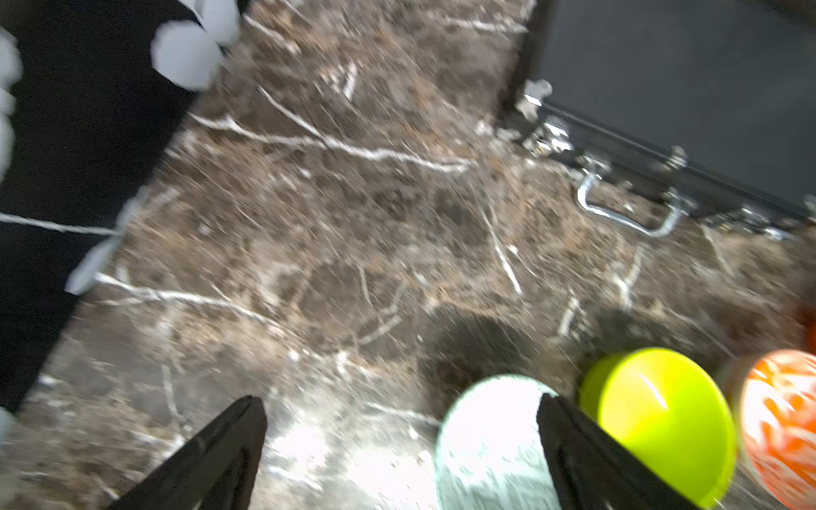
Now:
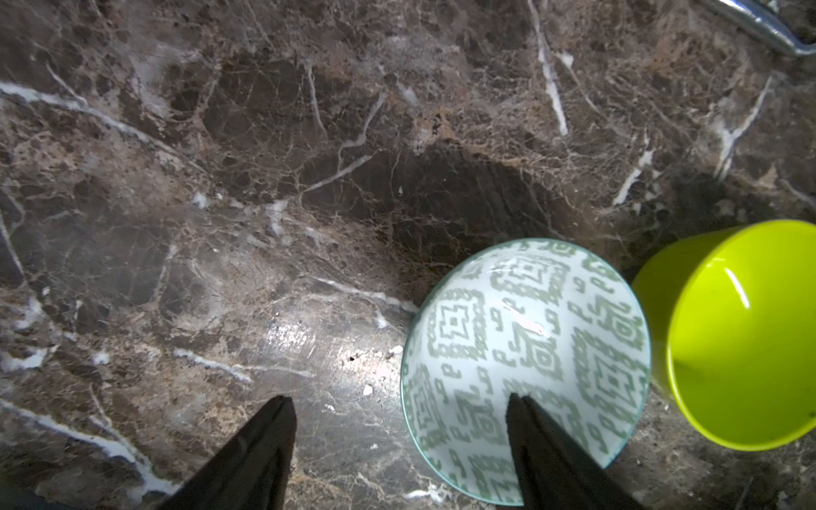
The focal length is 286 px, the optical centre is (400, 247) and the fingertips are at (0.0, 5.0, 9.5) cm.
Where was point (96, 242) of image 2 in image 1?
[224, 390]
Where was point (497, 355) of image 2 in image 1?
[498, 456]
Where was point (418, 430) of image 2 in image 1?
out of view
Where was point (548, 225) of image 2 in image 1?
[519, 352]
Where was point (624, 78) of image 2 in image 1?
[549, 256]
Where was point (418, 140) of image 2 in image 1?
[428, 305]
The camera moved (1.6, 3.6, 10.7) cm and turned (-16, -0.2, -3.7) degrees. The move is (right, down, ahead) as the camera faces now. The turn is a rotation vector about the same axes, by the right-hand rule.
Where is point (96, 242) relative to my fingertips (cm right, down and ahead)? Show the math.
Same point in image 1: (224, 390)
Lens distortion: small
Corrected for the turn = (224, 390) rotated by (16, 0.2, 3.7) degrees = (235, 290)
Parallax in x = 235 − 96 = 139 px
Pixels from centre = 235 − 400 = -165 px
Depth = (focal length × move right − pixels from centre × move ahead) ÷ parallax = (286 × 1.6 − (-165) × 10.7) ÷ 139 = (457.6 − (-1765.5)) ÷ 139 = 2223.1 ÷ 139 = 16.0 cm
Right of the camera = (x − centre x) × depth ÷ focal length = (96 − 400) × 16.0 ÷ 286 = -17.0 cm
Down from the camera = (y − centre y) × depth ÷ focal length = (242 − 247) × 16.0 ÷ 286 = -0.3 cm
From the fingertips = (right, down, depth) − fingertips = (-17.0, -0.3, 16.0) − (0.0, 5.0, 9.5) = (-17.0, -5.3, 6.5) cm
Is that point where the fingertips would close? no
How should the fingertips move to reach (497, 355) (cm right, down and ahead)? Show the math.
Same point in image 1: (498, 456)
Lens distortion: small, but non-square pixels can throw off triangulation
Depth by eye ≈ 16.5 cm
Right of the camera ≈ 5.6 cm
Down from the camera ≈ 5.9 cm
From the fingertips = (right, down, depth) − fingertips = (5.6, 5.9, 16.5) − (0.0, 5.0, 9.5) = (5.6, 0.9, 7.0) cm
Is that point where the fingertips would close? no
